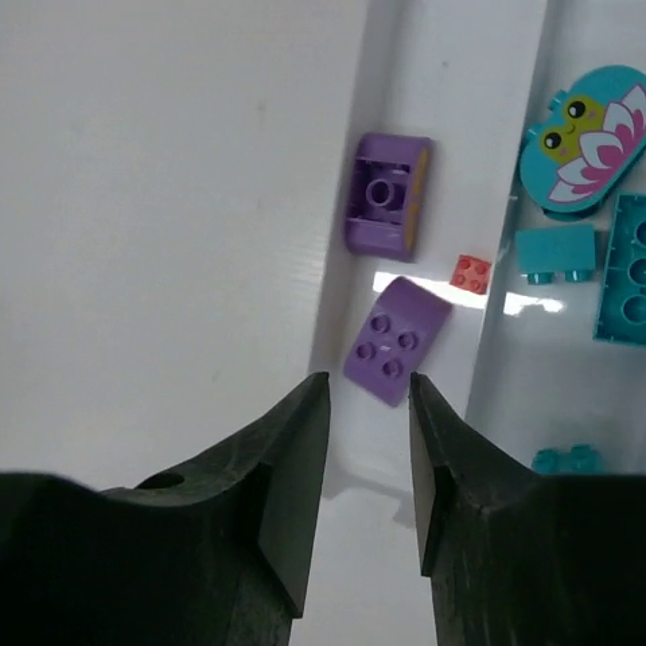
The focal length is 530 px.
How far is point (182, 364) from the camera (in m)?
0.330
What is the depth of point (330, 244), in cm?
25.5
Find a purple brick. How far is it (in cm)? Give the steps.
Location: (401, 326)
Edges: (367, 389), (423, 288)
Apparent size = √((423 - 367)² + (389 - 288)²) = 115 px
Physical size ≈ 5.9 cm
Depth = focal length · physical size / apparent size = 530 · 5.9 / 115 = 27.2 cm
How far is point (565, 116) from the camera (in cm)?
21.7
